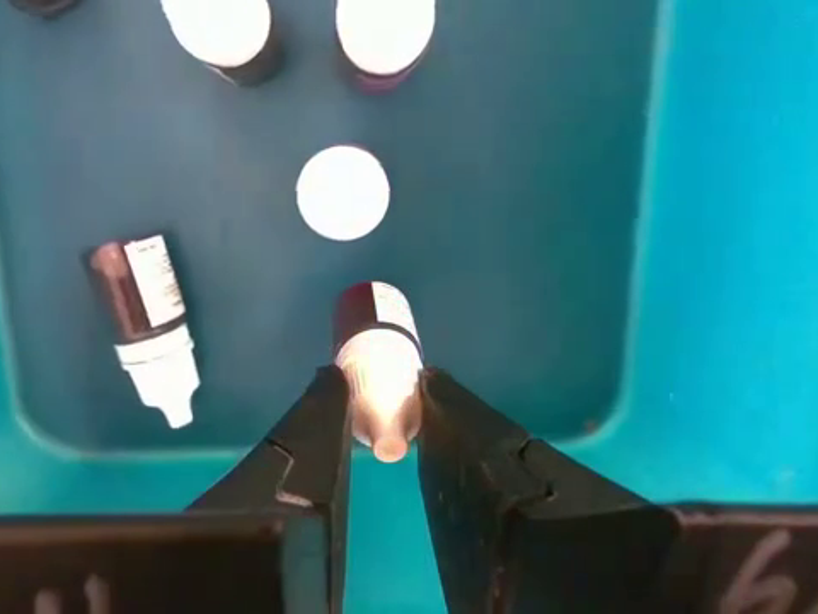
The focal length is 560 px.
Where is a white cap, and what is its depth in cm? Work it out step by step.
Position in the image: (385, 26)
Edges: (339, 38), (430, 38)
Size in pixels = 430 − 339 = 91 px
Actual size ≈ 1.6 cm
Distance = focal length × actual size ÷ size in pixels = 560 × 1.6 ÷ 91 = 9.8 cm
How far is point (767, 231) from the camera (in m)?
0.117
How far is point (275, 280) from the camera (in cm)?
14.6
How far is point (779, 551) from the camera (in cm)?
3.5
